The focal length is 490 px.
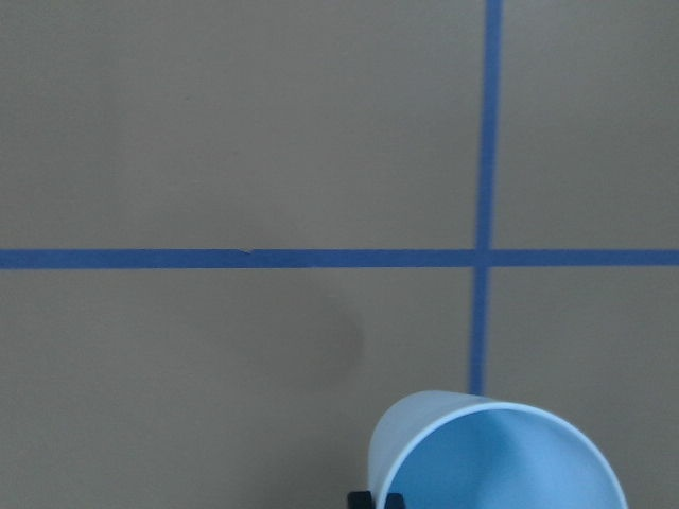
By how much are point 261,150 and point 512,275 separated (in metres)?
0.184

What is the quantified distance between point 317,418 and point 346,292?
0.276ft

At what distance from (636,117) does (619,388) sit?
0.194m

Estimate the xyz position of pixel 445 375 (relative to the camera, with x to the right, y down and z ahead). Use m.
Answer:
(0.070, 0.080, 0.328)

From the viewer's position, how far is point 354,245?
31.9cm

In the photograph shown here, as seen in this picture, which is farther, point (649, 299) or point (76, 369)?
point (649, 299)

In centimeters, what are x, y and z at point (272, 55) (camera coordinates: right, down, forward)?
(-4.1, -12.2, 30.0)

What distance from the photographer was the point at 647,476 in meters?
0.344

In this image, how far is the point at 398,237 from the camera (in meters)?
0.327

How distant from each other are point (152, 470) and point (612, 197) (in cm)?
35.9

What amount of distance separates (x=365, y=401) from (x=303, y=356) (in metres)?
0.050

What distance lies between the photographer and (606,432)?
1.108ft

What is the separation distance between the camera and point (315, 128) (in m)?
0.309

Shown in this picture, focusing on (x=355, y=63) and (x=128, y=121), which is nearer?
(x=128, y=121)

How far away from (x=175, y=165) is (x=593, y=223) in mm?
284

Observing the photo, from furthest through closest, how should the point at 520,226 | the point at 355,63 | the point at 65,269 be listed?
1. the point at 520,226
2. the point at 355,63
3. the point at 65,269

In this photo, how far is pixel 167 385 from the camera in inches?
11.89

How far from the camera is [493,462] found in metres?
0.215

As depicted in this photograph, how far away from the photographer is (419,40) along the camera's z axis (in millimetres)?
318

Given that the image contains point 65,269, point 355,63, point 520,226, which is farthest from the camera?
point 520,226

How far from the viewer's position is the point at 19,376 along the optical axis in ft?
0.937

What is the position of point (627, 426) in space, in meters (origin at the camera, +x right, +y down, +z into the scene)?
(0.200, 0.118, 0.341)
